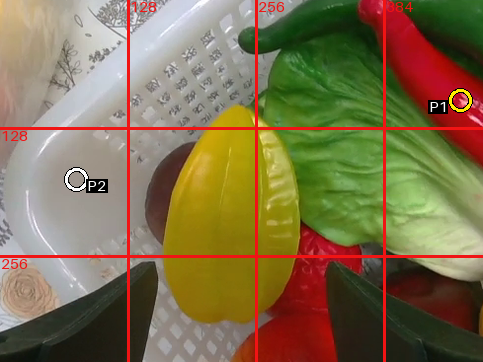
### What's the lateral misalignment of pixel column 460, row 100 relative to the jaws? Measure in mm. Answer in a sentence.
The horizontal offset in the image from the tool tip to pixel column 460, row 100 is 77 mm right.

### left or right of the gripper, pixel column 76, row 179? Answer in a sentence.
With the gripper as reference, pixel column 76, row 179 sits to the left.

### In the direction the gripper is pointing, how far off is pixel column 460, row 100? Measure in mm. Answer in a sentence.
Depth-wise, along the approach, pixel column 460, row 100 lies in front of the fingers by 38 mm.

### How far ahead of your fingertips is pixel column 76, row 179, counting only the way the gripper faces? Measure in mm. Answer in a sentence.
Measured along the approach axis, the fingertips are short of pixel column 76, row 179 by 43 mm.

